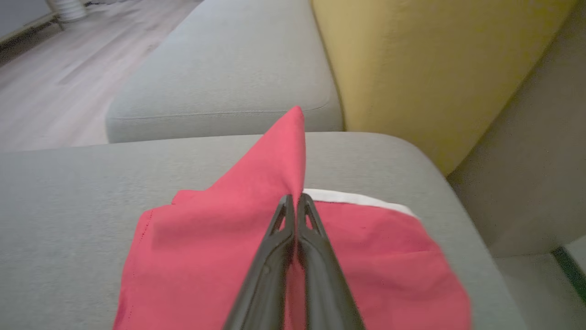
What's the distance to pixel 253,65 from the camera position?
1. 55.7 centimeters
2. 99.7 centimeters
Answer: 1. 55.7 centimeters
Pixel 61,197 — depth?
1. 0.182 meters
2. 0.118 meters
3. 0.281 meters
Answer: 3. 0.281 meters
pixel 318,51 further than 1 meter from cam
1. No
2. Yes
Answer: 1. No
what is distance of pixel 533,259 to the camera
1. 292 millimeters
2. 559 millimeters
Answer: 2. 559 millimeters
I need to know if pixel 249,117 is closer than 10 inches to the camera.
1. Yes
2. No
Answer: 2. No
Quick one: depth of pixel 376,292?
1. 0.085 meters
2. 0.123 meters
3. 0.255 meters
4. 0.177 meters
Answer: 4. 0.177 meters
